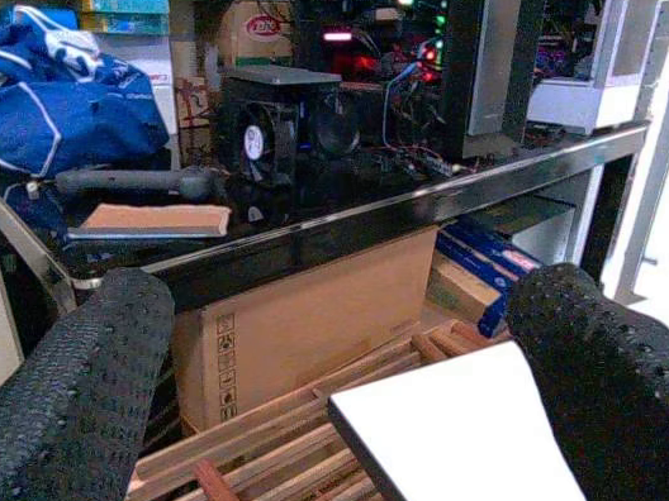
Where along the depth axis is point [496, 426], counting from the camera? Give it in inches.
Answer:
Around 11.4 inches.
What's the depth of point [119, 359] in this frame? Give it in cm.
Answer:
Around 7.3 centimetres.
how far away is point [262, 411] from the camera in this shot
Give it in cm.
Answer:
Around 61.4 centimetres.
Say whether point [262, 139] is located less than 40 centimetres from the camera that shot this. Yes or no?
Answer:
No.
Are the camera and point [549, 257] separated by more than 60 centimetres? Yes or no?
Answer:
Yes.
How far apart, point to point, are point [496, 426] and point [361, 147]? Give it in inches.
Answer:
Around 26.2 inches.
